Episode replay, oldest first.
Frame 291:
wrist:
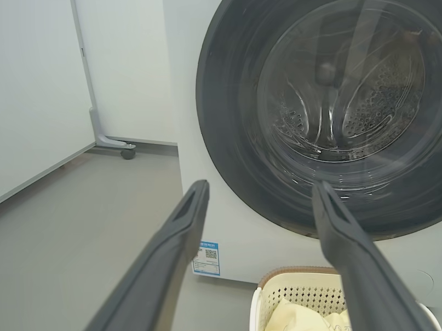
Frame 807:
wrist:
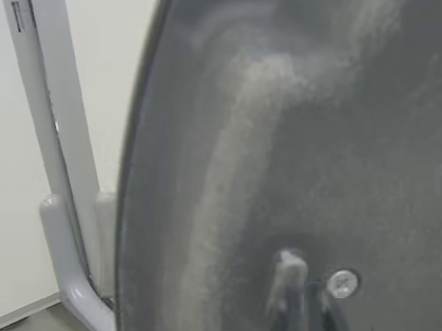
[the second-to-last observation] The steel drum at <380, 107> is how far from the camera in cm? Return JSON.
{"answer_cm": 42.5}
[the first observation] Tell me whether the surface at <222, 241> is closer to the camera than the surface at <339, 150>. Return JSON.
{"answer": false}
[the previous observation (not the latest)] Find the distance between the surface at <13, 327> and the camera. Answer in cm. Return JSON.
{"answer_cm": 61.5}
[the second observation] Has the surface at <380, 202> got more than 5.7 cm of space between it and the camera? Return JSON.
{"answer": true}
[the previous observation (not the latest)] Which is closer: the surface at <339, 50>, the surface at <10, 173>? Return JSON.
{"answer": "surface at <339, 50>"}
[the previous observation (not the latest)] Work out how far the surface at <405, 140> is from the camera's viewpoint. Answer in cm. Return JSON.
{"answer_cm": 41.8}
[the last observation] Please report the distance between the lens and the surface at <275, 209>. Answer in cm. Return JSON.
{"answer_cm": 10.8}
